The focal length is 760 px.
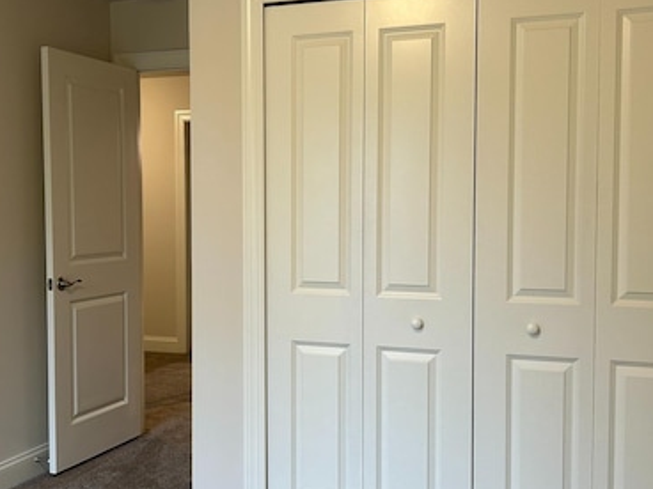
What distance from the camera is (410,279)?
99.4 inches

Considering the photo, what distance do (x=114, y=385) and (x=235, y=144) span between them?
183 cm

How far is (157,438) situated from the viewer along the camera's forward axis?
409cm

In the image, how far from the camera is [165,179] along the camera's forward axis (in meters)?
6.59

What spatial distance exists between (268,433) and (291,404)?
0.14m

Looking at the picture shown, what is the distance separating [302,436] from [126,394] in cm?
168

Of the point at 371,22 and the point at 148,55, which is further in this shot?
the point at 148,55

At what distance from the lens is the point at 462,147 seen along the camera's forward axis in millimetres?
2455

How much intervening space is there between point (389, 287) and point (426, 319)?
16 centimetres

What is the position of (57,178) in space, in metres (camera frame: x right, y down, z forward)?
(-1.25, -0.31, 3.45)

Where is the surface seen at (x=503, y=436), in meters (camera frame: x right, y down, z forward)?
(0.56, 0.62, 2.47)

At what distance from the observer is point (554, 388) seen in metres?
2.42

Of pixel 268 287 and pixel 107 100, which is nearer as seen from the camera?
pixel 268 287

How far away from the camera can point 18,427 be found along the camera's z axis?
3.47m

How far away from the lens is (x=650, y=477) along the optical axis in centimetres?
235

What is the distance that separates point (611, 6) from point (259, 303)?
4.79 feet

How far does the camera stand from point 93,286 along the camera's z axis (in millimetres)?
3691

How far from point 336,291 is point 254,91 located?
0.75 metres

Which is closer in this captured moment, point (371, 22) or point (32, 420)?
point (371, 22)

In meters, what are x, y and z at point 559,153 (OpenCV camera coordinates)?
(0.72, -0.28, 2.38)

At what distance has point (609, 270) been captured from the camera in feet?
7.71
